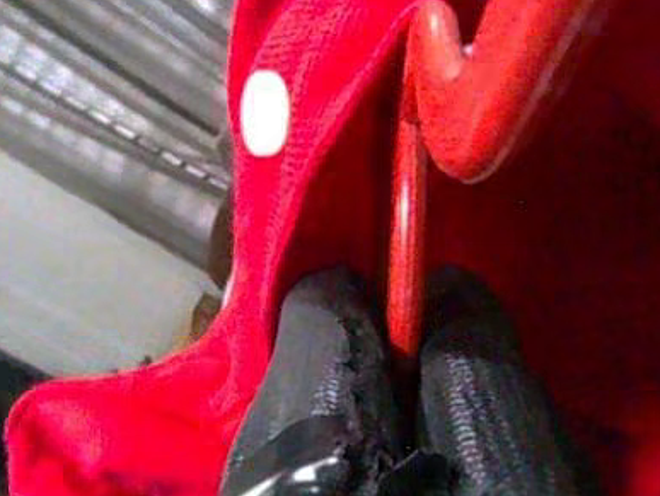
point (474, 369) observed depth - 69 millimetres
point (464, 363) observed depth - 70 millimetres
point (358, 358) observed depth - 69 millimetres
